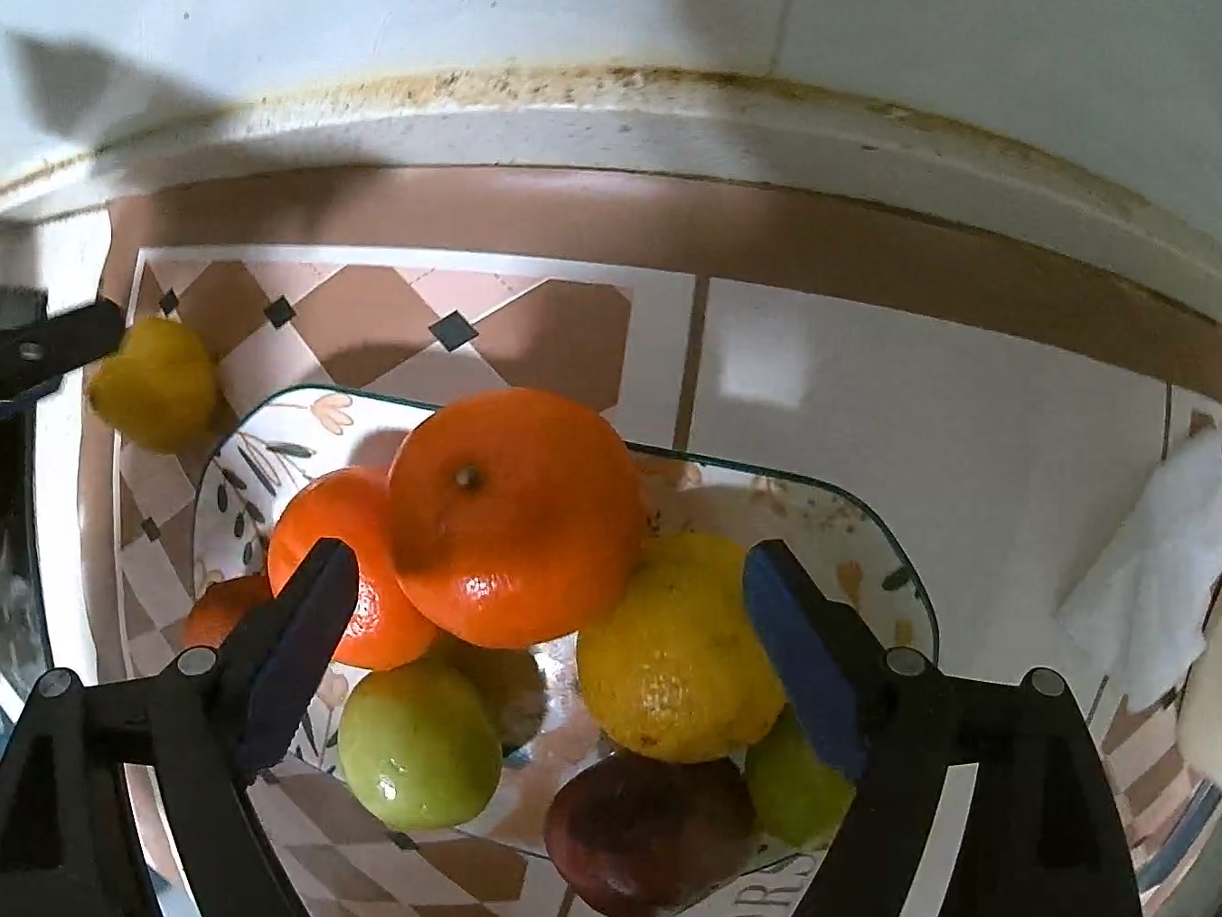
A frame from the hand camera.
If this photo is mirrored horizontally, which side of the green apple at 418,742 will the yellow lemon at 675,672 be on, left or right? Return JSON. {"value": "left"}
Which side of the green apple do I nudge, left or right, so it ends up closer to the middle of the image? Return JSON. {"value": "left"}
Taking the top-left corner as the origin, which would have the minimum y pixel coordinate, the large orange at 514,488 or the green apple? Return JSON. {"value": "the large orange"}
